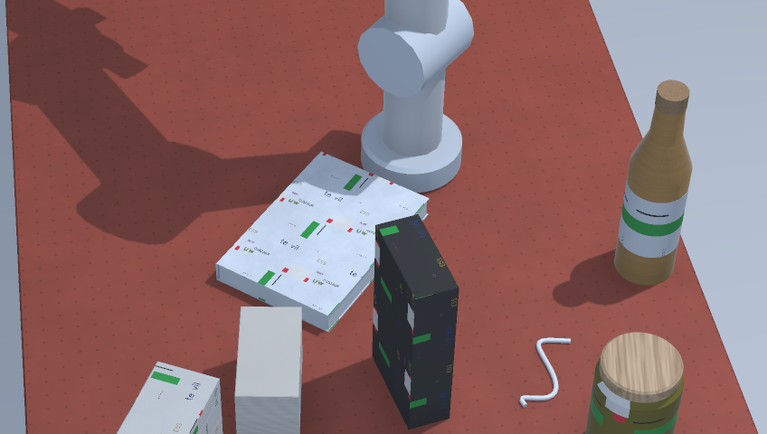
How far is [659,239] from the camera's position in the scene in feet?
6.11

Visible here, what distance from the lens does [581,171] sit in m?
2.02

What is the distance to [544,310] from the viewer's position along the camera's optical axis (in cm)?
188.1

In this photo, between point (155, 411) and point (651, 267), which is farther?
point (651, 267)

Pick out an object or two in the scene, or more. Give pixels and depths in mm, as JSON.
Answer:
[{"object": "box", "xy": [413, 320], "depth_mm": 1664}]

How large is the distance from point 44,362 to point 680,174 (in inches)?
24.76

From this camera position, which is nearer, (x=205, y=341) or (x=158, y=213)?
(x=205, y=341)

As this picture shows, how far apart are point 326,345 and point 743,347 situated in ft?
3.66

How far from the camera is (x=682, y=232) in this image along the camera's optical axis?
2.96 m

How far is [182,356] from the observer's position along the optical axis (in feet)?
6.00

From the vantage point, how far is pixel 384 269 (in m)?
1.71

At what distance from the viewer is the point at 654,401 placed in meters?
1.66

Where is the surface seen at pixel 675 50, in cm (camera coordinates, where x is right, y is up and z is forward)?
(49.9, 28.5, 327.2)

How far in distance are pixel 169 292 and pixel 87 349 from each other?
105 mm

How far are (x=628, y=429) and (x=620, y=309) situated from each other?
0.744 feet

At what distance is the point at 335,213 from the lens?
1936mm

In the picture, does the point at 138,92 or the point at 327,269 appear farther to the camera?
the point at 138,92

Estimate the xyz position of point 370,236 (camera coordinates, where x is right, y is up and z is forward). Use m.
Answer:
(-0.013, -0.019, 1.915)
